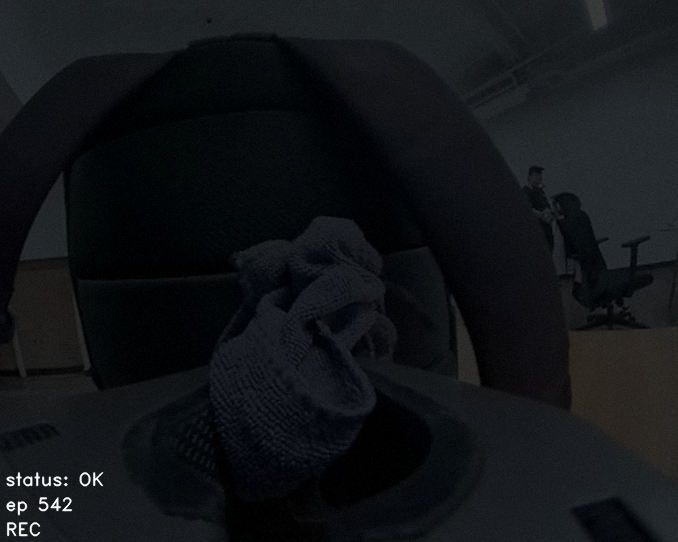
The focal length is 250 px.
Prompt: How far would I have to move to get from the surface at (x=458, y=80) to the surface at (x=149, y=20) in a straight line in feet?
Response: approximately 14.2 ft

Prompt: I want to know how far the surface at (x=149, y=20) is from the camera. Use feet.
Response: approximately 4.0 ft

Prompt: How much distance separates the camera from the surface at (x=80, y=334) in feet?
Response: approximately 6.4 ft

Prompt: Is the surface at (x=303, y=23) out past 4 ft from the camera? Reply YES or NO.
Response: YES

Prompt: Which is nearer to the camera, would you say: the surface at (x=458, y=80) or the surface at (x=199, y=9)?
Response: the surface at (x=199, y=9)

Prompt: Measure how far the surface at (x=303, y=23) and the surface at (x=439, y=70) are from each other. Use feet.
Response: approximately 7.3 ft

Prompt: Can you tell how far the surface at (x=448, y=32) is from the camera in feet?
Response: approximately 7.4 ft

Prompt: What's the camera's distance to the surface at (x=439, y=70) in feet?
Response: approximately 9.8 ft

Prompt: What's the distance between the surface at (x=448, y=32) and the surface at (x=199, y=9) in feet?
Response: approximately 9.7 ft

